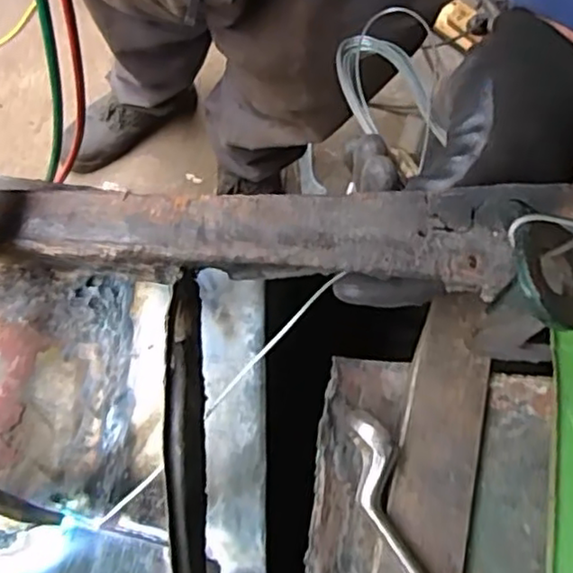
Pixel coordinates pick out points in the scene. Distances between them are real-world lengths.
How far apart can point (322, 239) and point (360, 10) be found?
322 mm

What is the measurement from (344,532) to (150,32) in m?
0.74

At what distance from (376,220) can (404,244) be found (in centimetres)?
1.6

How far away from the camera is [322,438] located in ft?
1.19

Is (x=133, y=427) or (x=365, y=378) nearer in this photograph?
(x=133, y=427)

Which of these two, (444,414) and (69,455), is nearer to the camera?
(69,455)

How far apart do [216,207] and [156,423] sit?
111mm

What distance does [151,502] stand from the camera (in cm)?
32.3

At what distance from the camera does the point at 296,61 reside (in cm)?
61.0

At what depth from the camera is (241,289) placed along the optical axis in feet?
1.15

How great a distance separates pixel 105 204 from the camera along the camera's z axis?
28.7 centimetres

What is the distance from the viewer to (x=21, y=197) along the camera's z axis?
11.37 inches

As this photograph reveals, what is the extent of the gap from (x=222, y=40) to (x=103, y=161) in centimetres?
64.9

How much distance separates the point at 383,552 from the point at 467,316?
12.8cm

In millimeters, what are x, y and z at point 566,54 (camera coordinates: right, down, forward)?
(129, -108, 308)

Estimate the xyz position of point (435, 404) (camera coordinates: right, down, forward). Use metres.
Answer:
(0.077, 0.059, 0.376)

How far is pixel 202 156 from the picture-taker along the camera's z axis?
4.243ft

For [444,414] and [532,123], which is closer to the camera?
[532,123]

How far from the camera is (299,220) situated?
0.961ft

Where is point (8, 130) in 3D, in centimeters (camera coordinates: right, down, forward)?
(-57.7, -32.1, 127.9)

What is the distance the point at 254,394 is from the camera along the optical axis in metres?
0.34
